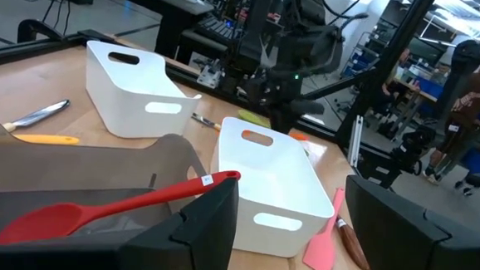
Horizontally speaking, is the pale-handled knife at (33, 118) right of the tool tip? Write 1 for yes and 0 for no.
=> 0
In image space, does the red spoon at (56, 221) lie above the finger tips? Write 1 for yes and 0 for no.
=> 0.
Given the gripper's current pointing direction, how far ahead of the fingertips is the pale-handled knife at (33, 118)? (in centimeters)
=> 25 cm or so.
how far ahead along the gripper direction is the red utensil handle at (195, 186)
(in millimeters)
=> Roughly 127 mm.
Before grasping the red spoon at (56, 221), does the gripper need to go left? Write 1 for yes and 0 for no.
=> 1
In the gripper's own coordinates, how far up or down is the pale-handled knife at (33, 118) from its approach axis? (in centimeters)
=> It's 4 cm down.
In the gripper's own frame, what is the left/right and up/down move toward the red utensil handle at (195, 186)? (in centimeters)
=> You'd move 8 cm to the left and 7 cm down.
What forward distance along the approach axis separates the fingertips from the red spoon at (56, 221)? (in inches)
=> 4 in ahead.
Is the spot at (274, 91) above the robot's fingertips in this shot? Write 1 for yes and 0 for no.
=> 1.
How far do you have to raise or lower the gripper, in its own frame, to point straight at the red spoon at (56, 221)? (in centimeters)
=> The up/down move of the end effector in its own frame that lines it up with the red spoon at (56, 221) is 9 cm down.
